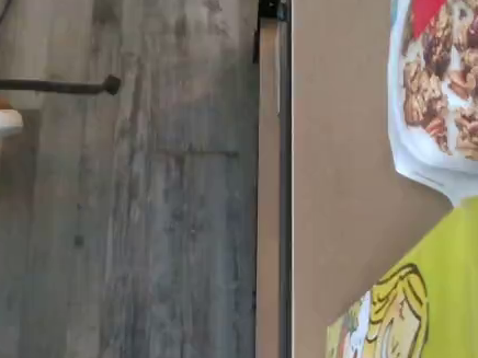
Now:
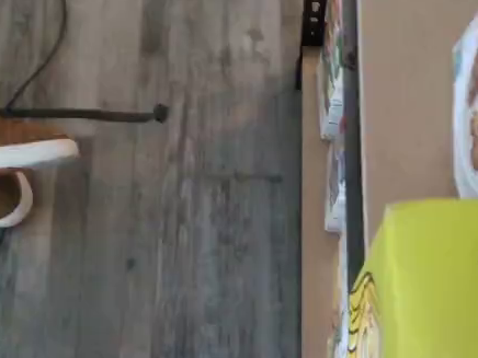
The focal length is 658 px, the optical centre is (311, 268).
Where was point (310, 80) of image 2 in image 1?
[268, 53]
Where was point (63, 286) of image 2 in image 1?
[7, 263]
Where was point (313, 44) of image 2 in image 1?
[270, 15]
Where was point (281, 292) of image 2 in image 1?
[236, 271]
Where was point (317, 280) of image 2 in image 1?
[272, 259]
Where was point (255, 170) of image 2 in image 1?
[211, 145]
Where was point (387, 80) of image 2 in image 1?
[321, 31]
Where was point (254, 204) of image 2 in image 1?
[210, 180]
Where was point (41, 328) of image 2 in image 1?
out of view
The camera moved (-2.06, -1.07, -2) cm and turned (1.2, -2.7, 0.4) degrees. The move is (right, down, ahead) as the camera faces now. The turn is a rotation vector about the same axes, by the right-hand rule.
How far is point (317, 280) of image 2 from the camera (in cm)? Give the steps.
Match in image 1: (272, 259)
Lens distortion: small
With the camera's turn undone = (272, 259) rotated by (-1.2, 2.7, -0.4) degrees = (303, 273)
Shift in x = 303 - 317 = -14 px
Pixels from centre = 303 - 311 = -8 px
Depth = (focal length * move right - pixels from centre * move ahead) / shift = (658 * (-2.06) - (-8) * (-2)) / (-14) = (-1355.48 - 16) / (-14) = -1371.48 / (-14) = 98.0 cm
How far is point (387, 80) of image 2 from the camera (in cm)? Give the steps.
Match in image 1: (321, 31)
Lens distortion: small
With the camera's turn undone = (321, 31) rotated by (-1.2, 2.7, -0.4) degrees = (350, 46)
Shift in x = 350 - 387 = -37 px
Pixels from centre = 350 - 311 = 39 px
Depth = (focal length * move right - pixels from centre * move ahead) / shift = (658 * (-2.06) - 39 * (-2)) / (-37) = (-1355.48 - (-78)) / (-37) = -1277.48 / (-37) = 34.5 cm
